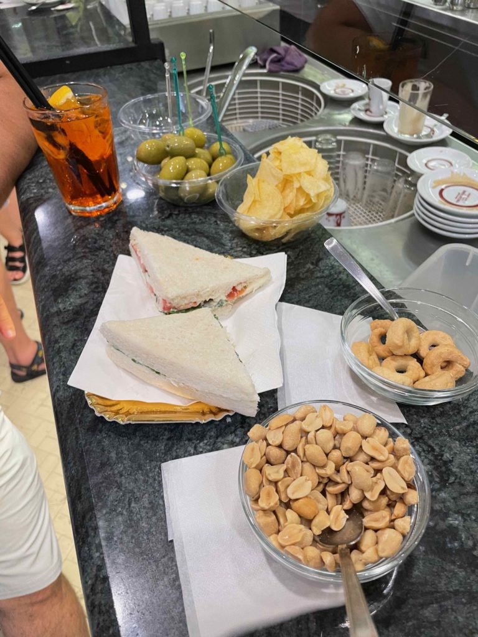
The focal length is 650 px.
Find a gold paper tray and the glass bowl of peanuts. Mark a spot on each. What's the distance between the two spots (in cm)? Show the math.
Gold paper tray: at (152, 410), depth ≈ 50.4 cm
Glass bowl of peanuts: at (333, 488), depth ≈ 43.2 cm
Difference across the image ≈ 13.6 cm
Depth difference = 50.4 - 43.2 = 7.2 cm
Straight-line distance = √(difference across the image² + depth difference²) = √(13.6² + 7.2²) = 15.4 cm
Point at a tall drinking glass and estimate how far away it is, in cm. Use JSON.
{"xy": [79, 149], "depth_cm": 65.0}
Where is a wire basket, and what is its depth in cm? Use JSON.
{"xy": [336, 158], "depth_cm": 97.3}
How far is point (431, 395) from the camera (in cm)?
48.8
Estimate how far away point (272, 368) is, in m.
0.52
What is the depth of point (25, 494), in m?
0.57
